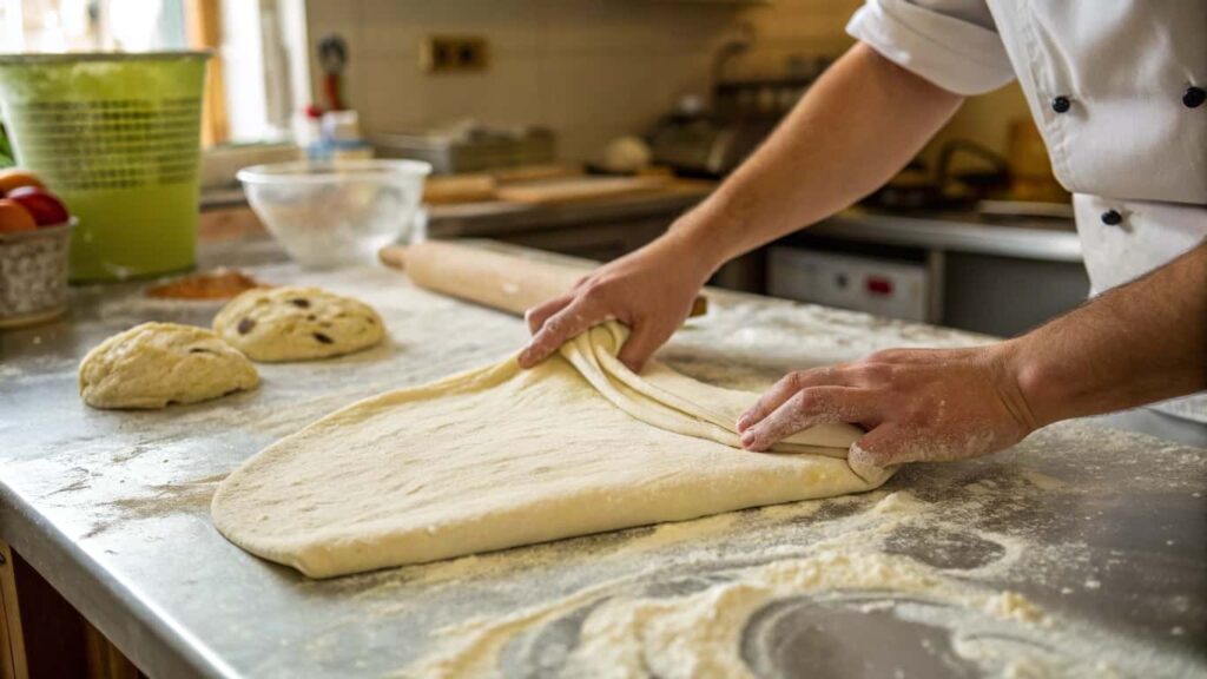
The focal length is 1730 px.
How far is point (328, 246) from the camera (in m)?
1.91
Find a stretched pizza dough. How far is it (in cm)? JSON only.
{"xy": [515, 463], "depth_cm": 121.1}
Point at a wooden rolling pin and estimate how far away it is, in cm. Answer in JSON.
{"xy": [488, 275], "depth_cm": 167.6}
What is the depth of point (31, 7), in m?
2.46
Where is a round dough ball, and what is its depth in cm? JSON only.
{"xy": [162, 368], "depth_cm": 139.4}
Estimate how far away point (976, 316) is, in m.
2.46
